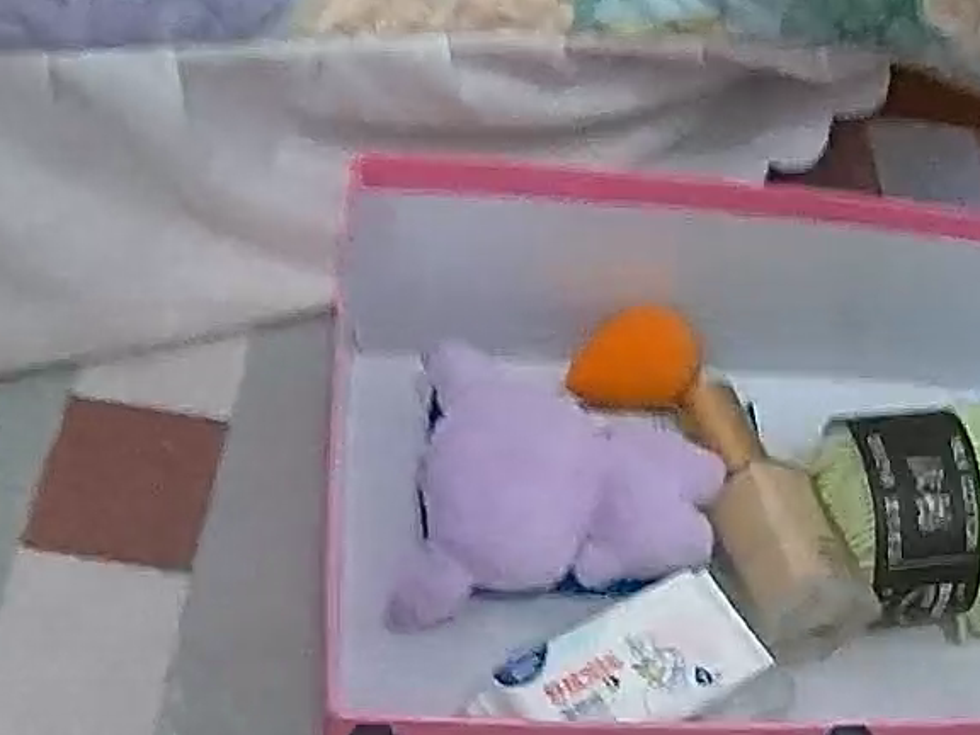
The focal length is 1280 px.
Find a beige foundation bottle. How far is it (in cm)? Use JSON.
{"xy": [800, 586], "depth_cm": 40.7}
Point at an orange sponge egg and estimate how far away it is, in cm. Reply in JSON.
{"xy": [638, 356], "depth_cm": 46.1}
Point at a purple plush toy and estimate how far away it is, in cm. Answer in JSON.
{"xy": [535, 487], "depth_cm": 41.4}
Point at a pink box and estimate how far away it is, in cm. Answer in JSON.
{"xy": [827, 301], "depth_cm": 48.2}
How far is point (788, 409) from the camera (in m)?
0.510
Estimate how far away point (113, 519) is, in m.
0.429
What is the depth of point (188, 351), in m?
0.475
